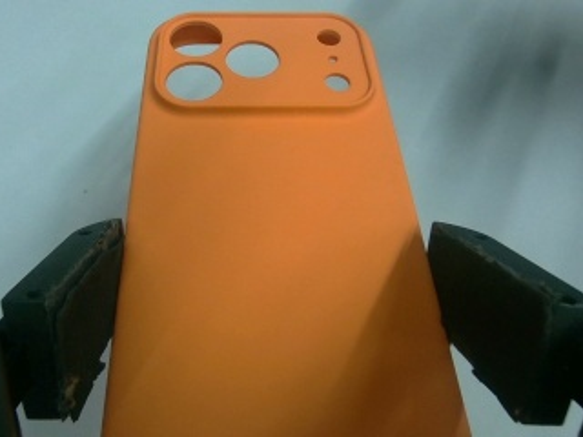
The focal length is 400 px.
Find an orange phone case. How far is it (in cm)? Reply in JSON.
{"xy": [279, 341], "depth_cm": 7.7}
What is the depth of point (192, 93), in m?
0.196
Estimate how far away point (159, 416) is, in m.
0.071
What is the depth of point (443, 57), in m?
0.226
